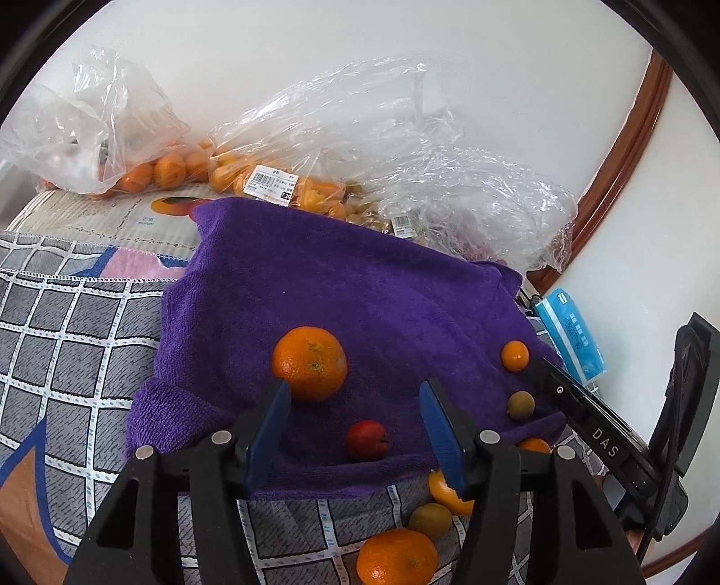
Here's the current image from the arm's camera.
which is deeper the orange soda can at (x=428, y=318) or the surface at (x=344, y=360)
Not in view
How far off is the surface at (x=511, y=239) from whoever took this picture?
About 32.2cm
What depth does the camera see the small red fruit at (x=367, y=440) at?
About 13.2cm
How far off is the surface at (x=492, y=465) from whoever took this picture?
About 6.1cm
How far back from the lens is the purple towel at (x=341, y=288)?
About 23.3cm
